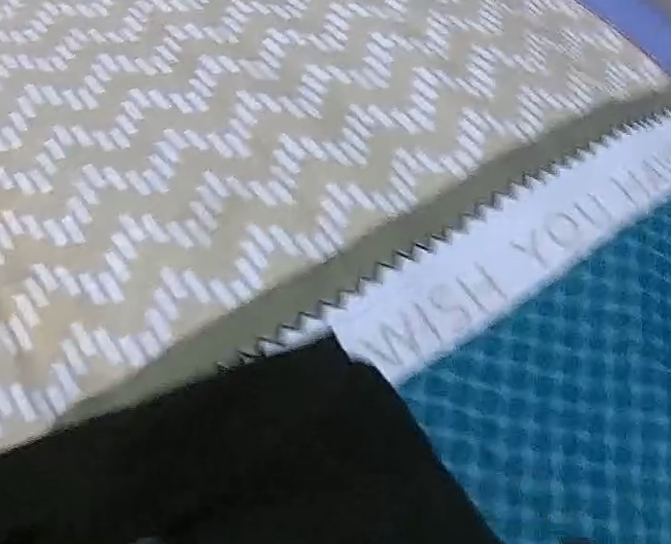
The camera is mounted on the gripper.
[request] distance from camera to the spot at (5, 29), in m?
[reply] 0.351 m
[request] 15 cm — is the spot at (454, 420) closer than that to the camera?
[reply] no
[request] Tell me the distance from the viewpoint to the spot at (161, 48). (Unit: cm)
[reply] 34.7 cm
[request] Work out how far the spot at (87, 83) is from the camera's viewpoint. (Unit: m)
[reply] 0.329 m
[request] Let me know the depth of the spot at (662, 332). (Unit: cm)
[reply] 29.3 cm
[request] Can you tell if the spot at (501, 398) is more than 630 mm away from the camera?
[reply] no
